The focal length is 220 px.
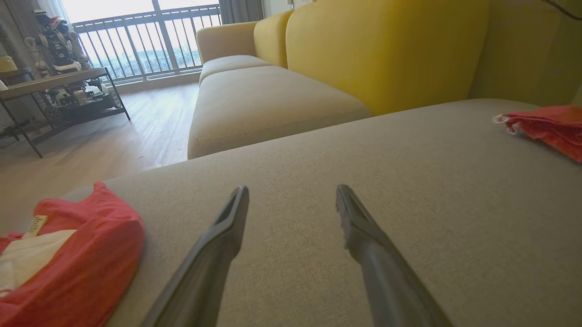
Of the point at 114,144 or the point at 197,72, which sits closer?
the point at 114,144

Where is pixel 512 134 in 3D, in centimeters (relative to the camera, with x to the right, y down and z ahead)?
(35.7, -6.2, 34.7)

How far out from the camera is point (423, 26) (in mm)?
568

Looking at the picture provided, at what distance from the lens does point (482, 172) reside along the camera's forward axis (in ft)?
0.889

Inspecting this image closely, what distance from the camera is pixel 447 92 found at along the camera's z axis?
0.675m

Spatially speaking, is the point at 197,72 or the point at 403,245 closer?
the point at 403,245

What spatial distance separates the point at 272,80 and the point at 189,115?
1290 millimetres

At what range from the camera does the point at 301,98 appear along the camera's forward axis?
0.710 metres

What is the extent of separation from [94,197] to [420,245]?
1.313 feet

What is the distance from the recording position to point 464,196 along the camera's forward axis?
0.241 m

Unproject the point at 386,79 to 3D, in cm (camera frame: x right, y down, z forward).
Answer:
(28.1, -27.9, 65.9)

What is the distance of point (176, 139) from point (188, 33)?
2.651m

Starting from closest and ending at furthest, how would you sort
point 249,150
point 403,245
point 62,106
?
point 403,245, point 249,150, point 62,106

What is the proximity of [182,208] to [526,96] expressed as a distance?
88.5cm

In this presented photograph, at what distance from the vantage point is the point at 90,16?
285.0 cm

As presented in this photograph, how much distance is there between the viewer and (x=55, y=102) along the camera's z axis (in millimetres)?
2078

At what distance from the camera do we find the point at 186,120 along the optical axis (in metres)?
1.883

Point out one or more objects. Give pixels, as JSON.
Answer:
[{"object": "red garment", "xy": [550, 126]}]
